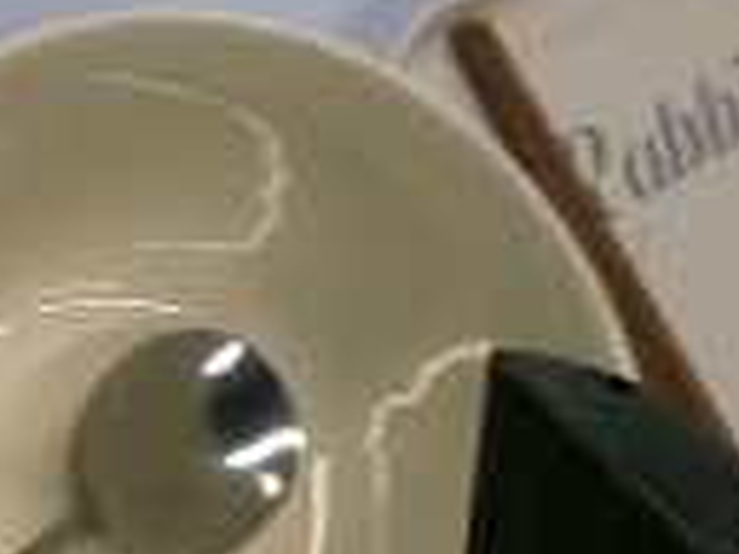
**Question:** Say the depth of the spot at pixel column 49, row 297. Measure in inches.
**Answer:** Close to 8.1 in.

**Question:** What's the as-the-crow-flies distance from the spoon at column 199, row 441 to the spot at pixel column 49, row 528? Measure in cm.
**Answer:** The distance is about 2.9 cm.

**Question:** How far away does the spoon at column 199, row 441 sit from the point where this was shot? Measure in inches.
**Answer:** Somewhere near 8.2 in.

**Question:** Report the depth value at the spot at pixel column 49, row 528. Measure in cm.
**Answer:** Close to 19.8 cm.

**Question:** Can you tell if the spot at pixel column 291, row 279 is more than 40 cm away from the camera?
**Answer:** No.

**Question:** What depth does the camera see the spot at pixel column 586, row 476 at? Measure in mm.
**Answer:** 92 mm or so.

